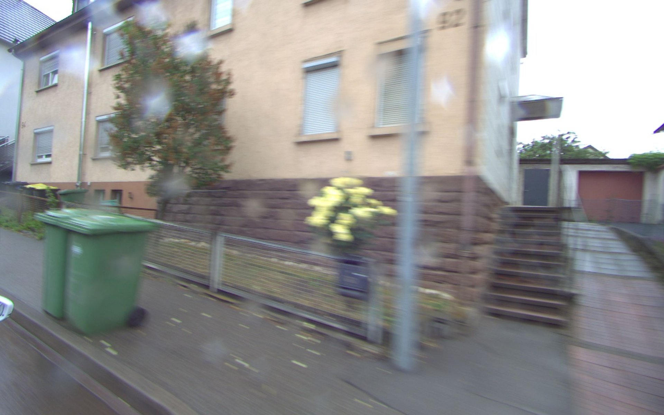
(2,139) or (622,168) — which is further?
(2,139)

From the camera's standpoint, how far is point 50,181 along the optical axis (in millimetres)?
12831

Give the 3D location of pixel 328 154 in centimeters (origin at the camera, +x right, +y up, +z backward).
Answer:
(-9, 115, -659)

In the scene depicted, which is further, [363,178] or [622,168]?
[622,168]

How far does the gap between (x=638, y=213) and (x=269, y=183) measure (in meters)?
16.1

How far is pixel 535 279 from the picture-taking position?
5.59m

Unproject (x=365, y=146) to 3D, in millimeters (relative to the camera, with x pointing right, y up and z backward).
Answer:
(583, 1224, -6166)

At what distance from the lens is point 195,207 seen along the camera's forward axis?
8.44 metres

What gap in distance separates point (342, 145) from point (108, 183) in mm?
8337

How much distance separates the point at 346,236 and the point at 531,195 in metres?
15.0

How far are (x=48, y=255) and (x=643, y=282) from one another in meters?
10.7

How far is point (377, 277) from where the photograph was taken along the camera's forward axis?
18.8ft

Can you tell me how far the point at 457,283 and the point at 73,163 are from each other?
520 inches

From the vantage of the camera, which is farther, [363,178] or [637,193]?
[637,193]

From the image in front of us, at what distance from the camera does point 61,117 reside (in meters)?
12.6

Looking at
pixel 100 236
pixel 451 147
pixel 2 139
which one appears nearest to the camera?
pixel 100 236

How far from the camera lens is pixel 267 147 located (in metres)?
7.38

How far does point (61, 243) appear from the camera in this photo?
11.0ft

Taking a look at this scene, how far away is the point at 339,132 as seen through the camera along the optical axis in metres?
6.40

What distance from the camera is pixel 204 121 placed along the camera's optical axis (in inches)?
229

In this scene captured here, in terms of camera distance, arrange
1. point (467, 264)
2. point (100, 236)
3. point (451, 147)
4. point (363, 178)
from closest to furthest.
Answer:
1. point (100, 236)
2. point (467, 264)
3. point (451, 147)
4. point (363, 178)

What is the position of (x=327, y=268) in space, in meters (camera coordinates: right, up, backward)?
(-0.12, -0.95, -6.46)

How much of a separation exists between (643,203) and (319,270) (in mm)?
15700
